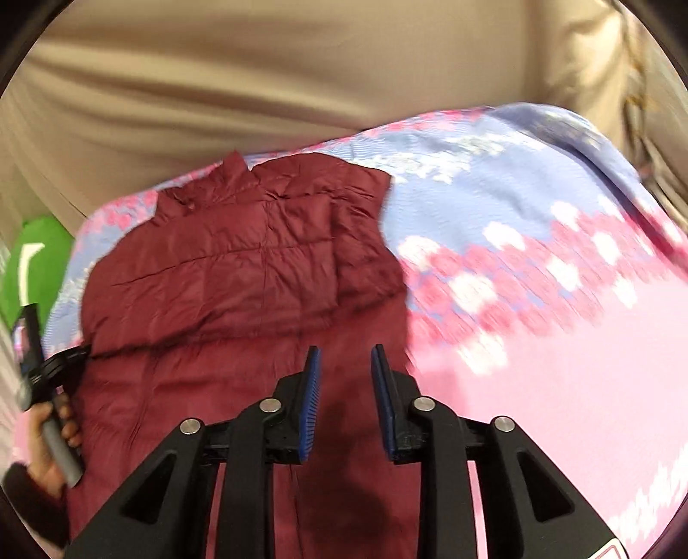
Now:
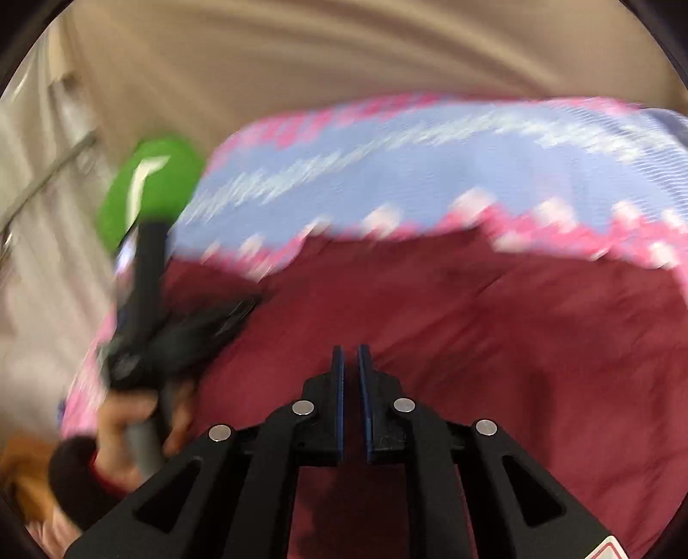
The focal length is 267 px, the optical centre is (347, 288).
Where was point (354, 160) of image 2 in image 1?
hidden
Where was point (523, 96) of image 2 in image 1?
[331, 134]
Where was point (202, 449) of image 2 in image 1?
on the gripper
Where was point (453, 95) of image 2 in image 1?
[259, 151]
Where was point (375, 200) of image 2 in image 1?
hidden
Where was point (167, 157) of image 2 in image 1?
[44, 239]
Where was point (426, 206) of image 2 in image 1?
hidden
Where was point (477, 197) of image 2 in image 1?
hidden
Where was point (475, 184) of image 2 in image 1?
hidden
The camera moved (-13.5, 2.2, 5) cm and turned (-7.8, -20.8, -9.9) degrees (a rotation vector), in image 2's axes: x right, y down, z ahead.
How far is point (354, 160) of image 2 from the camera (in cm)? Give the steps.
In image 1: hidden, so can't triangulate
Depth by eye ≈ 35.0 cm
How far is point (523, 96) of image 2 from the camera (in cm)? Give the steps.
In image 1: (331, 134)
Lens distortion: too large to triangulate
Depth by eye ≈ 27.3 cm
